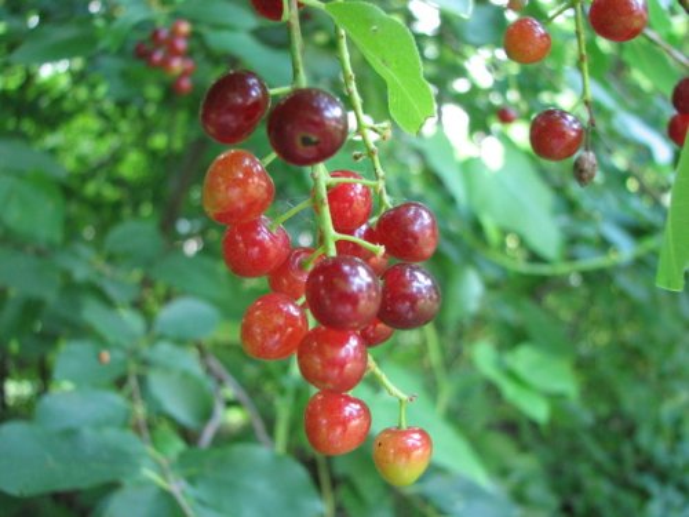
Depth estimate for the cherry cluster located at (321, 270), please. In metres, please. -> 0.132 metres from the camera.
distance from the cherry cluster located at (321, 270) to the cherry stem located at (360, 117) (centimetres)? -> About 1.9 centimetres, straight-line.
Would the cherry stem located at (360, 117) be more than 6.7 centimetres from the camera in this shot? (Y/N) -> Y.
